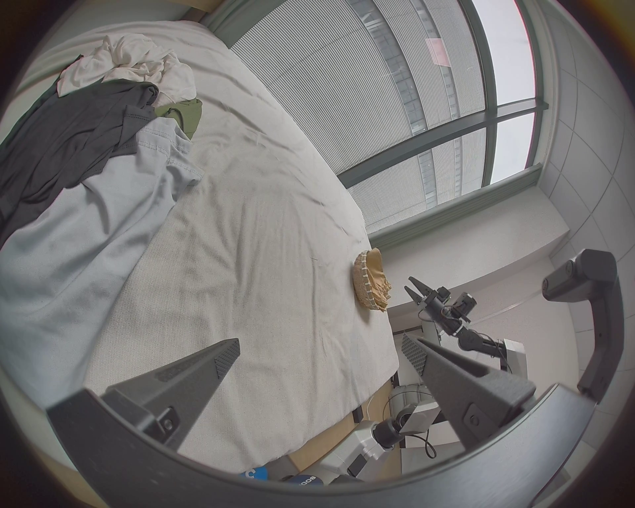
- Need depth of point (255,378) from the camera. Reply in plain English.
- Point (255,378) lies at roughly 8.7 inches from the camera.
- whether point (382,325) is farther from the viewer than point (218,351)
- Yes
- Point (268,138) or point (402,278): which one is nearer the camera? Reply in plain English.
- Weighing point (268,138) against point (402,278) for camera distance, the nearer is point (268,138).
- What's the depth of point (356,358) in this frame? Reply in plain English.
- In camera coordinates, point (356,358) has a depth of 19.7 inches.
